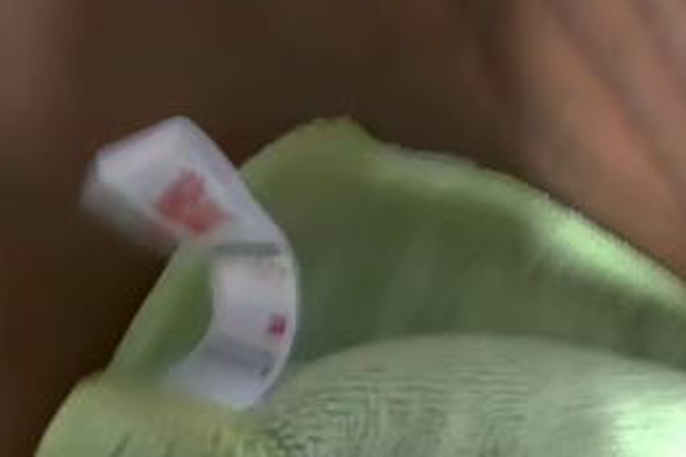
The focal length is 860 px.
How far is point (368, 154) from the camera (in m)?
0.150
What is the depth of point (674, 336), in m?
0.198
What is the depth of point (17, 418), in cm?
13.0
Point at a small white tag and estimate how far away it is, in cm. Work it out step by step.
Position in the image: (164, 188)
Edges: (146, 132), (263, 396)
Apparent span = √((263 - 146)² + (396 - 132)²) = 289 px
True span ≈ 4.7 cm
Distance = focal length · true span / apparent span = 860 · 4.7 / 289 = 14.0 cm
